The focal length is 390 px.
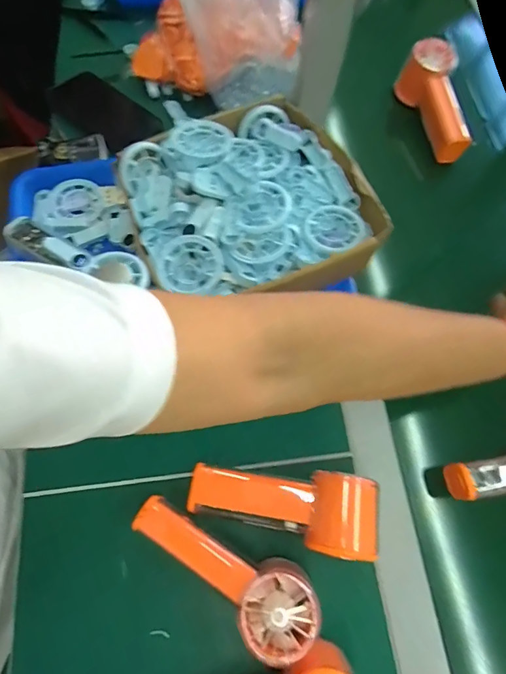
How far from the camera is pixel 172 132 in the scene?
37.5 cm

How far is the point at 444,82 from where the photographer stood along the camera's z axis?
1.600 ft

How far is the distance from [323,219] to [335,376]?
20.2 centimetres

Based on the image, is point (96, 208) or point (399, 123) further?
point (399, 123)

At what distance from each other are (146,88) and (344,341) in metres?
0.465

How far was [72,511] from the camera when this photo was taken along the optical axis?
0.344 m

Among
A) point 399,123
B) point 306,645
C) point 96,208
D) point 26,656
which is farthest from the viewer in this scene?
point 399,123

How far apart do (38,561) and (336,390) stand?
0.975 feet

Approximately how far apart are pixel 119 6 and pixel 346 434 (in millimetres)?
654

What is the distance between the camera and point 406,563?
0.461 metres

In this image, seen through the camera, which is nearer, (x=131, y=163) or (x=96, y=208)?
(x=131, y=163)

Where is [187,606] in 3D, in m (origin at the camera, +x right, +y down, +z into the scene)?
(-0.058, 0.236, 0.342)

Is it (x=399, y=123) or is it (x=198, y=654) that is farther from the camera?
(x=399, y=123)

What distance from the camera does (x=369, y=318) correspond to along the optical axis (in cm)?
21.8

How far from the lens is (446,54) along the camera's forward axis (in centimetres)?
48.1

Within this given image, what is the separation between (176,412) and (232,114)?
337 millimetres

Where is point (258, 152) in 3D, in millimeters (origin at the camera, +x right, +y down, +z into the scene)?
(6, -184, 390)

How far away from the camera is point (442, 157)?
48.6 cm

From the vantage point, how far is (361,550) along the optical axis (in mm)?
293

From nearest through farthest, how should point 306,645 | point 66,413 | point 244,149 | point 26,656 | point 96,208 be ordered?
point 66,413, point 306,645, point 26,656, point 244,149, point 96,208

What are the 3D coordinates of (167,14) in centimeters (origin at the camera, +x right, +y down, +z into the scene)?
(-10.8, -40.5, 49.0)

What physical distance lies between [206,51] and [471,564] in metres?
1.574

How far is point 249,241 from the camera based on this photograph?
1.176 ft
